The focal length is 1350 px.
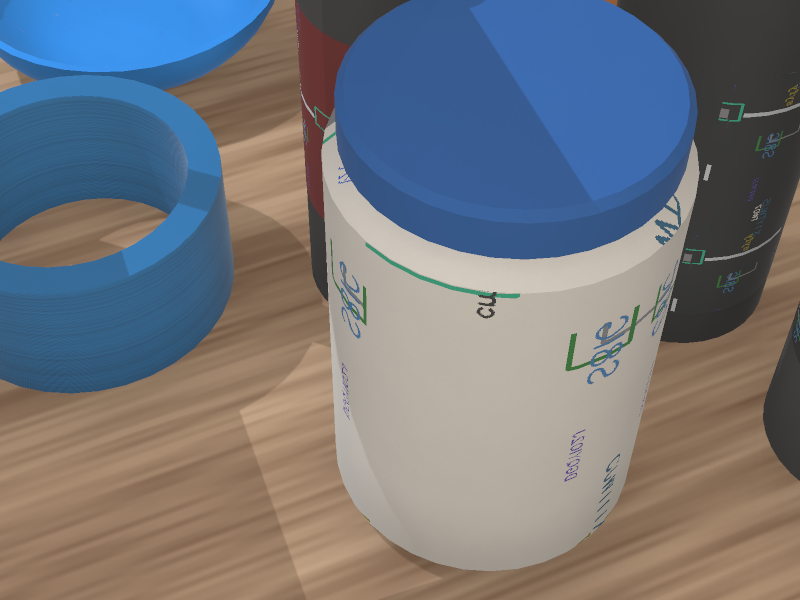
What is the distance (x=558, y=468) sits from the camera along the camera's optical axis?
0.345m

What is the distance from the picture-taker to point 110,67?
47.6 cm

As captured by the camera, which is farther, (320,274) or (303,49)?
(320,274)

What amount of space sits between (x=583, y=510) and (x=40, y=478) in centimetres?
16.2

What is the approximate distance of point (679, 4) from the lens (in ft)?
1.141

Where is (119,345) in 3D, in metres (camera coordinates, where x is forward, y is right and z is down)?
(0.413, -0.086, 0.014)

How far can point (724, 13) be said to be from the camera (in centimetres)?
34.2

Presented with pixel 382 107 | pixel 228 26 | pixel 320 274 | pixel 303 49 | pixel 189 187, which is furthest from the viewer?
pixel 228 26

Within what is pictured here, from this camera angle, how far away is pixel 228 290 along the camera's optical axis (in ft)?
1.474

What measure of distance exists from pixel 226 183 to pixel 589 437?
0.199 meters

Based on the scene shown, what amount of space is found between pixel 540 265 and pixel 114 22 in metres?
0.308

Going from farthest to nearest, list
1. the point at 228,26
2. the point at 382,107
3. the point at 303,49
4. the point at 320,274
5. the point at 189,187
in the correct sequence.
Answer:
the point at 228,26 → the point at 320,274 → the point at 189,187 → the point at 303,49 → the point at 382,107

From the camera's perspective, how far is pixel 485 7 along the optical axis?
0.320m

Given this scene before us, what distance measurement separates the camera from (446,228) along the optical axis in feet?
0.929

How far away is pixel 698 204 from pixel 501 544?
0.374ft

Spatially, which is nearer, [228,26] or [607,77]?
[607,77]

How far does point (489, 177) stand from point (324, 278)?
0.168 meters

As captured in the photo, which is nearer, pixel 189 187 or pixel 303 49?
pixel 303 49

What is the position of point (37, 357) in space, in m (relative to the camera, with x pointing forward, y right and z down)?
(0.413, -0.111, 0.018)

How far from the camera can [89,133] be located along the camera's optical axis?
1.503 feet

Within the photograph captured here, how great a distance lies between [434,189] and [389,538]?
0.139m

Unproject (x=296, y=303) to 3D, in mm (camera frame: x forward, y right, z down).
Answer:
(451, -35, 1)

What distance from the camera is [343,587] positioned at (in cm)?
38.3
